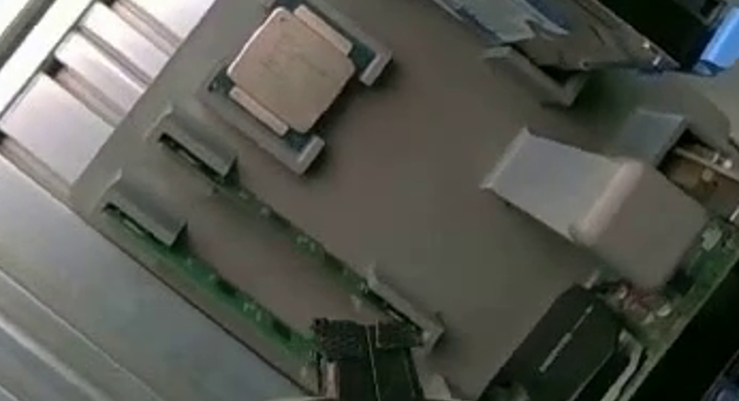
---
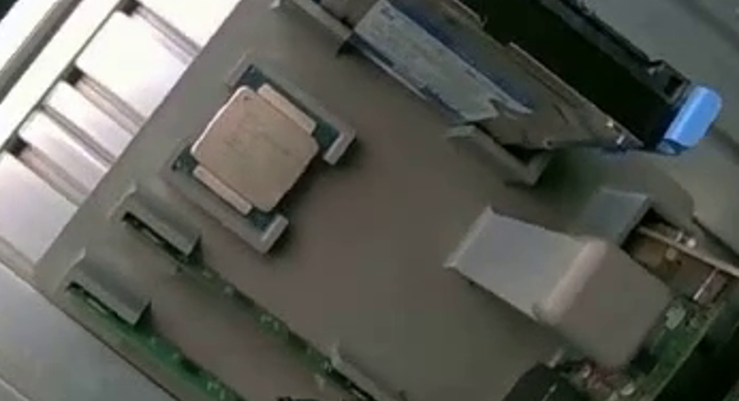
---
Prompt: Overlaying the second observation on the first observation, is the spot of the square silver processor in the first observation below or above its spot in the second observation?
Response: above

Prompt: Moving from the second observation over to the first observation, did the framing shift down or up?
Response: down

